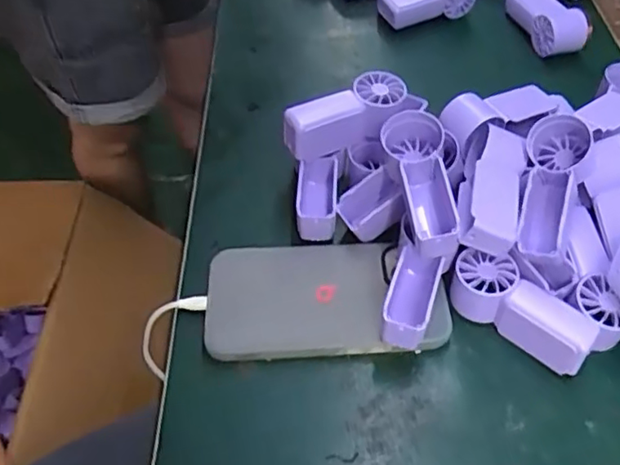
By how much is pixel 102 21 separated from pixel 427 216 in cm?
42.4

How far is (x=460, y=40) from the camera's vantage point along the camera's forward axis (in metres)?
0.62

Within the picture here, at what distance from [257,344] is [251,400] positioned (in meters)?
0.03

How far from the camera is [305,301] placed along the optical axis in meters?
0.39

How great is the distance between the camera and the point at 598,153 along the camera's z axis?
0.40m

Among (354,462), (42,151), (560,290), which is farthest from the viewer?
(42,151)

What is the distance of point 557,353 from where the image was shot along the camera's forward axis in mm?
358

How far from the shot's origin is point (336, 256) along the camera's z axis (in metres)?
0.41

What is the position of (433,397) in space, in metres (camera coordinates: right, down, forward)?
(0.073, 0.097, 0.363)

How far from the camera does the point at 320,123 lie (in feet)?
1.39

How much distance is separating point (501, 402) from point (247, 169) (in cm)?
24.4

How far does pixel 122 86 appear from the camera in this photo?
724mm

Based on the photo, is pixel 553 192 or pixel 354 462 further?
pixel 553 192

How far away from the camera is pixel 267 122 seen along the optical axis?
494mm

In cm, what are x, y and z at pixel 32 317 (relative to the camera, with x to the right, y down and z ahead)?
(-42.5, 12.9, 98.9)

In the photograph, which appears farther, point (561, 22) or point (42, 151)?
point (42, 151)

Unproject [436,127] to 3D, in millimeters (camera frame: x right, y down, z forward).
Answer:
(85, -71, 399)

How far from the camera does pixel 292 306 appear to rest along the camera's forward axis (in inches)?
15.03

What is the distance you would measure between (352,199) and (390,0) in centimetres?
29.0

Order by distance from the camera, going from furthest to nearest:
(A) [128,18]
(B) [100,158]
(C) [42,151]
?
(C) [42,151]
(B) [100,158]
(A) [128,18]

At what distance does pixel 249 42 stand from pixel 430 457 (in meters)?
0.40

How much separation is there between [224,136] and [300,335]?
193 mm

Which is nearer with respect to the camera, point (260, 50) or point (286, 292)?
point (286, 292)
